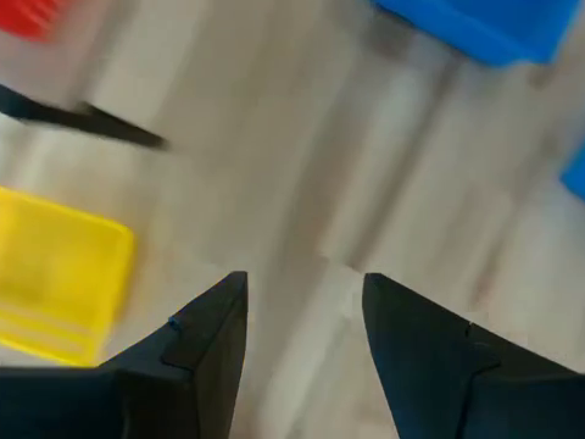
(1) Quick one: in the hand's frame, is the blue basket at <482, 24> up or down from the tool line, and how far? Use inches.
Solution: 3.7 up
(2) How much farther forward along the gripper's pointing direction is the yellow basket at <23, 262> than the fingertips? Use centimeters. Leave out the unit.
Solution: 22.0
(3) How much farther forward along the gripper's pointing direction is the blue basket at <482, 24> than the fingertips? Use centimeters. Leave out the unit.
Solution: 22.3
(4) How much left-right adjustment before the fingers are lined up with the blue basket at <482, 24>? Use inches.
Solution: 5.5 to the right
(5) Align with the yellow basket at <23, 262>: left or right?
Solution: left
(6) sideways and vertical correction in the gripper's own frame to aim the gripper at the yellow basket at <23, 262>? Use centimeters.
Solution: 23.8 to the left, 9.7 down
